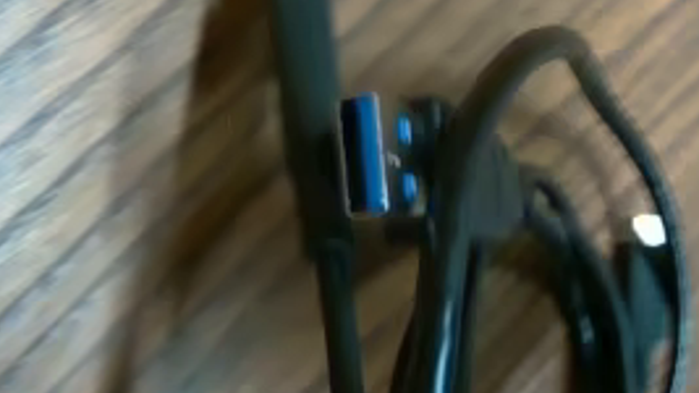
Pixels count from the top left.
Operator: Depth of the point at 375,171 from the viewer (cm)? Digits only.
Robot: 11.8
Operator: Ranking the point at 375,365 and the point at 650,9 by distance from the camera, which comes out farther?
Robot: point at 650,9
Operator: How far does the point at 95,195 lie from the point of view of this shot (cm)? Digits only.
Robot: 11.4
